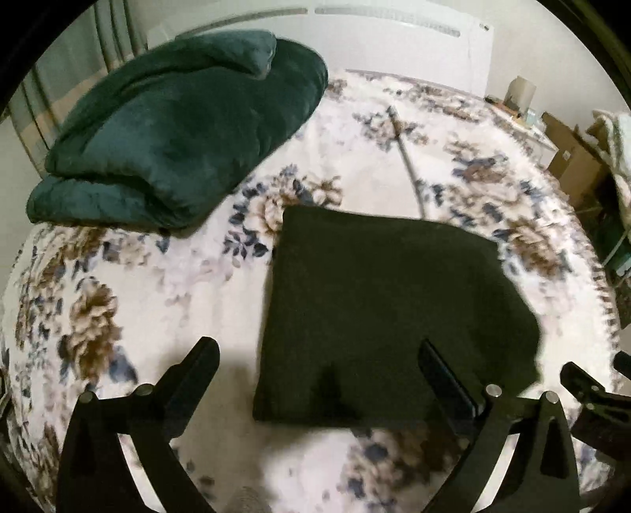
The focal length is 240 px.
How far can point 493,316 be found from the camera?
199 millimetres

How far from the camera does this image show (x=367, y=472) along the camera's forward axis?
166 millimetres

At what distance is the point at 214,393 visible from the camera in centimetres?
20.6

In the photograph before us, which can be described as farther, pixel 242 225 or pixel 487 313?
pixel 242 225

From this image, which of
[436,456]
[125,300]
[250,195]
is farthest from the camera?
[250,195]

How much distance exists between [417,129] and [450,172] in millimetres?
175

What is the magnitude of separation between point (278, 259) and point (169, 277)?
0.485 ft

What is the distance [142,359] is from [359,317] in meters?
0.25

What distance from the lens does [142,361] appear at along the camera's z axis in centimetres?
21.4

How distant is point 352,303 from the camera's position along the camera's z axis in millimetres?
233

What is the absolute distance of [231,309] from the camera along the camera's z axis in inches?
9.94

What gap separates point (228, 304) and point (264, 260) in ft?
0.22

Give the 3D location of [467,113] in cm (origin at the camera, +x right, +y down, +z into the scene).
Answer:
(51.5, -52.8, 58.4)

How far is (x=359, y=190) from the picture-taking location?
351 millimetres

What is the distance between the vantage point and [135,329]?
0.23m

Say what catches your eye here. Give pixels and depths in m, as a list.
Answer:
- bulky blanket [177, 130]: 0.244 m
- floral blanket [165, 283]: 0.266 m
- dark knitted garment [378, 316]: 0.224 m

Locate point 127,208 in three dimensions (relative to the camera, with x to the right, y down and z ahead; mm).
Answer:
(-285, -90, 274)

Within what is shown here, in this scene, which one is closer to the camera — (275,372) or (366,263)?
(275,372)
